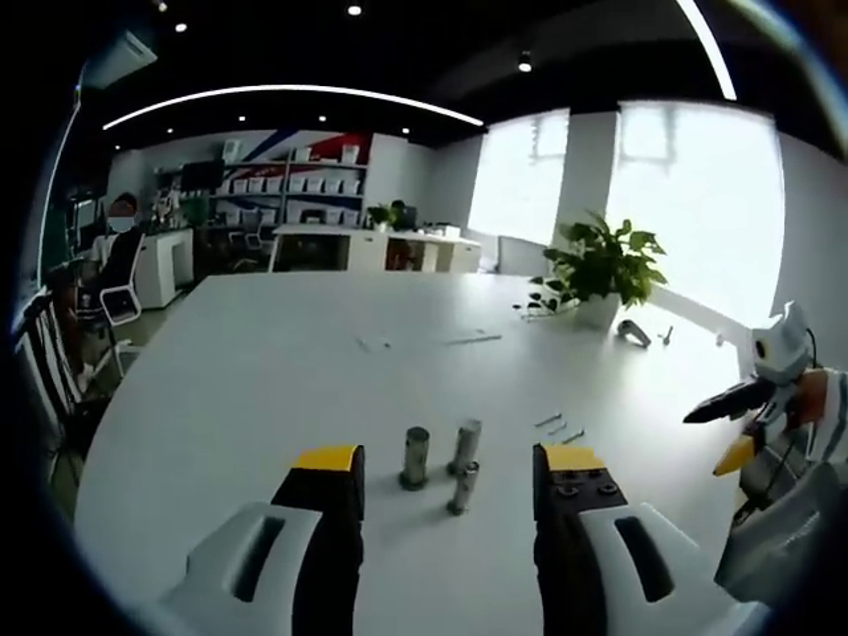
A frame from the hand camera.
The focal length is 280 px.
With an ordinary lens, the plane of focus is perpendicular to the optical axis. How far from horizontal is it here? About 70 deg
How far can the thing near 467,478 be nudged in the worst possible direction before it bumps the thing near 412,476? About 3 cm
